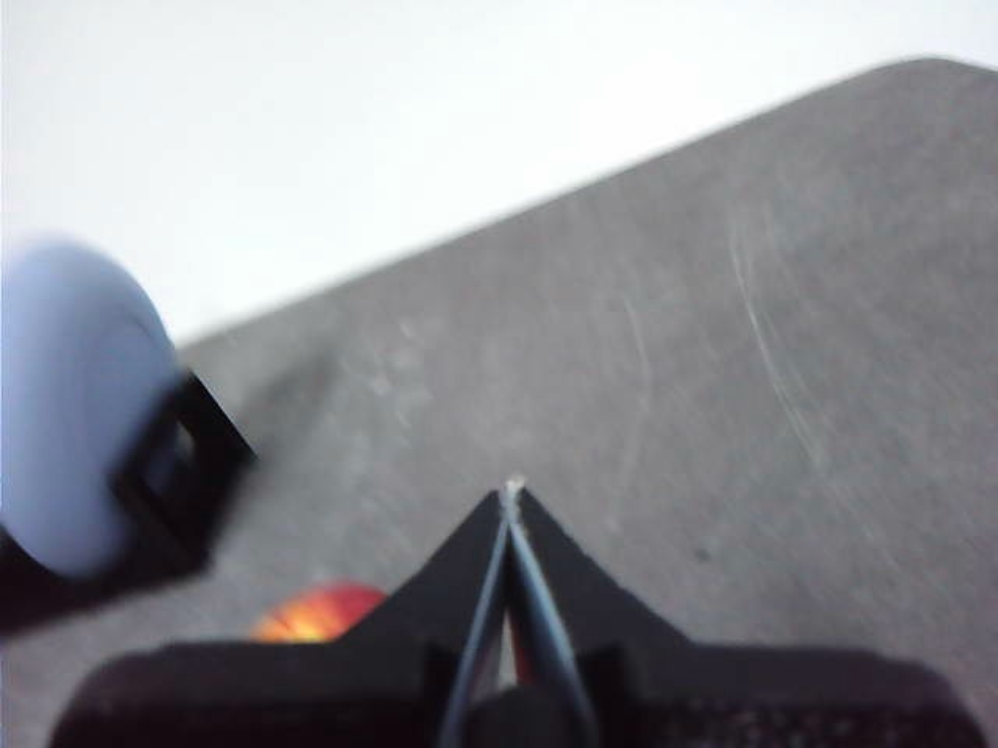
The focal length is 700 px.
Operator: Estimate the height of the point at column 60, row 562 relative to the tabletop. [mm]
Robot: Its height is 61 mm.
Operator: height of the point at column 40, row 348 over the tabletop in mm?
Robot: It's 164 mm up.
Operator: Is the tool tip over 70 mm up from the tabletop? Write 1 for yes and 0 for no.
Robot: 1
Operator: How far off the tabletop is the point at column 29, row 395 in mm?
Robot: It's 149 mm up.
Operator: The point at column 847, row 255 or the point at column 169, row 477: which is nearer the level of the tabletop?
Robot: The point at column 847, row 255 is lower.
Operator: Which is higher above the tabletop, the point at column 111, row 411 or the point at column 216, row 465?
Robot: It's the point at column 111, row 411.
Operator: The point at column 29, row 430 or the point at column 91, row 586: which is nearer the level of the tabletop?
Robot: It's the point at column 91, row 586.
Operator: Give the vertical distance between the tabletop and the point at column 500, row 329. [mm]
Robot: Its height is 0 mm.
